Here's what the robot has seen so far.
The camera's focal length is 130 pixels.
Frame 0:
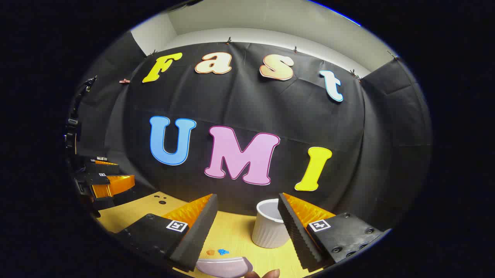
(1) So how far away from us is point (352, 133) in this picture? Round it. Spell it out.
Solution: Twenty-three inches.
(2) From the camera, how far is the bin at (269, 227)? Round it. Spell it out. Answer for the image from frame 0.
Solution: Fourteen inches.
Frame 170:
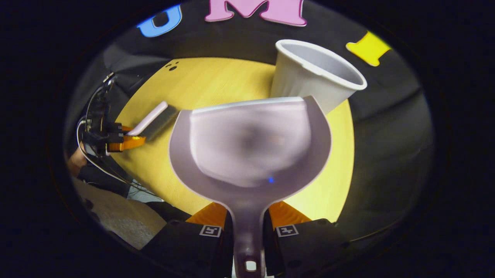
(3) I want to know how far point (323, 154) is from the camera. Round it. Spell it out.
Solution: Five inches.
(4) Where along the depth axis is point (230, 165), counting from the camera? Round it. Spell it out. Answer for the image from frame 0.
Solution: Twenty-five inches.
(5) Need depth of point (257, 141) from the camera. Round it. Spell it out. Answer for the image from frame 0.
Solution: Twenty-four inches.
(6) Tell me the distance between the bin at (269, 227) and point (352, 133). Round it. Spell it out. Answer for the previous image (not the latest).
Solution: Thirty inches.
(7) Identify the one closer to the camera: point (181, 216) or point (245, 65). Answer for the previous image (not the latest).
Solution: Point (181, 216).
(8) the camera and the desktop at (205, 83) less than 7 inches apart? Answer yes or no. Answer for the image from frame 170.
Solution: No.
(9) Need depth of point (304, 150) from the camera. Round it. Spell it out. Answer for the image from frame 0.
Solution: Twenty-four inches.
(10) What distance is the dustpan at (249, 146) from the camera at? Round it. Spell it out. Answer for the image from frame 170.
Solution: Seven inches.
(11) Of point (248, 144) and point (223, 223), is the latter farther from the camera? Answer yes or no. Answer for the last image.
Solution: No.
